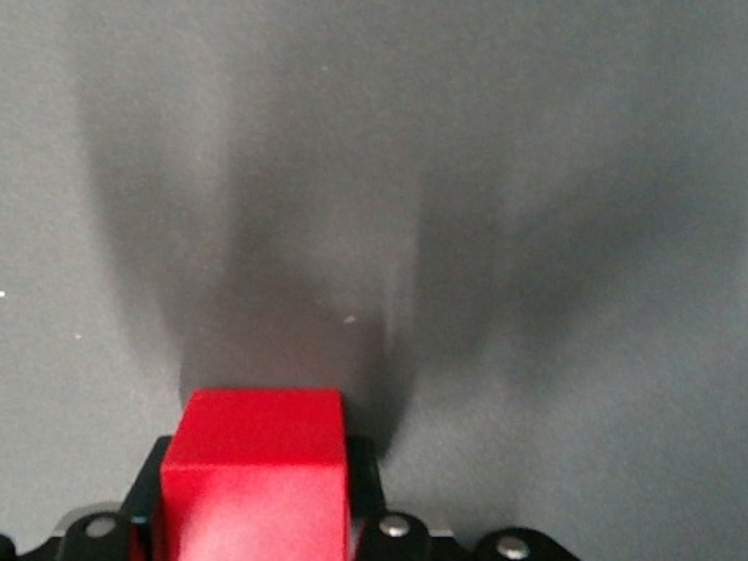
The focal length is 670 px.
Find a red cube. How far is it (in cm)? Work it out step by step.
Location: (257, 457)
Edge pixels: (165, 506), (347, 506)
Span in the image = 347 - 165 = 182 px
True span ≈ 3.4 cm
Depth = focal length · true span / span in the image = 670 · 3.4 / 182 = 12.5 cm
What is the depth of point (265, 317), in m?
0.152
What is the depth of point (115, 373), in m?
0.160
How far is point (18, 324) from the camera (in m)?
0.157
